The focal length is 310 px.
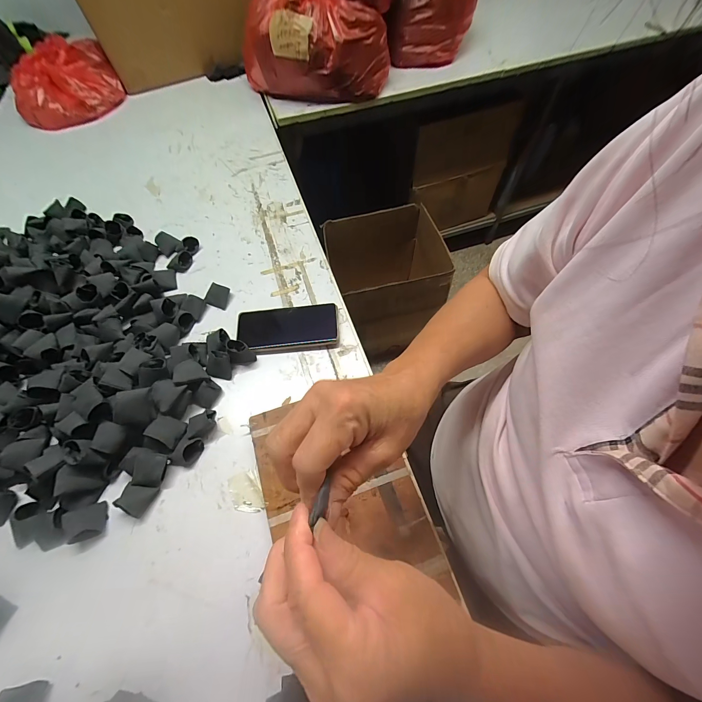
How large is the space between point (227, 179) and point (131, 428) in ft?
1.862

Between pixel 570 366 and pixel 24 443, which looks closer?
pixel 570 366

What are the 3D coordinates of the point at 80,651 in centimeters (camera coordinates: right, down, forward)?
(-28.4, 31.6, 32.9)

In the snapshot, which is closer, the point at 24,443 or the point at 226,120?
the point at 24,443

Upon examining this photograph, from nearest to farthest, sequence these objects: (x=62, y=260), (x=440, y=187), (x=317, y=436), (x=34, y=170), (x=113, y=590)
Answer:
(x=317, y=436) < (x=113, y=590) < (x=62, y=260) < (x=34, y=170) < (x=440, y=187)

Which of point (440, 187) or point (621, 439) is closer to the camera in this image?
point (621, 439)

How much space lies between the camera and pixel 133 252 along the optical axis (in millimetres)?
579

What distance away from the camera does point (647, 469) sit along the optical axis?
173mm

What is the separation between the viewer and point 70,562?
36.7cm

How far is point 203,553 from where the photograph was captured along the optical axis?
1.206ft

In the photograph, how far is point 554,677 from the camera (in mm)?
176

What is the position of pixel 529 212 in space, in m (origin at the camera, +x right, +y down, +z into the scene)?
(0.835, -0.650, 1.466)

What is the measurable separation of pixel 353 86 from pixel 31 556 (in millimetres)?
1036

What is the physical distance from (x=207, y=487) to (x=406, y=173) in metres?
1.258

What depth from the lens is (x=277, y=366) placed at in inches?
18.93

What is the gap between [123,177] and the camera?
2.331ft

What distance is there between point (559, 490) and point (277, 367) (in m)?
0.371

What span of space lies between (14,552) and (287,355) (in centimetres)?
39.7

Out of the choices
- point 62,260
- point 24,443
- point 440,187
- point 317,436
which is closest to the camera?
point 317,436

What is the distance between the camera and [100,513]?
385 mm

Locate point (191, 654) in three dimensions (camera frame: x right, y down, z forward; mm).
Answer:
(-166, 315, 325)

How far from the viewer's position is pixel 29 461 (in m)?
0.383

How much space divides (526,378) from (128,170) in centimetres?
91.3
